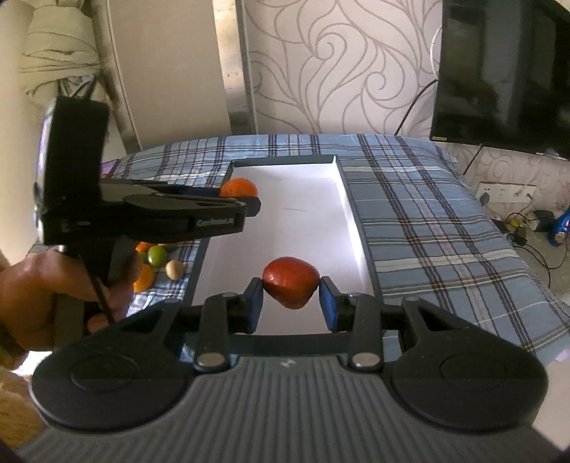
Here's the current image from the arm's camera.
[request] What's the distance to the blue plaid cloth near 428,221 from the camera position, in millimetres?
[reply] Estimated at 342 mm.
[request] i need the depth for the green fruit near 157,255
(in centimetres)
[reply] That's 30.0 cm.
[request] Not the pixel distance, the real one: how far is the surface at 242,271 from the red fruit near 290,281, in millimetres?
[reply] 171 mm
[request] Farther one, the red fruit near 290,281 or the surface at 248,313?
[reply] Farther: the red fruit near 290,281
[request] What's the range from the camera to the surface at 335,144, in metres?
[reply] I'd say 0.514 m.
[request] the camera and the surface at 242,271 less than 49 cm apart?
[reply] yes
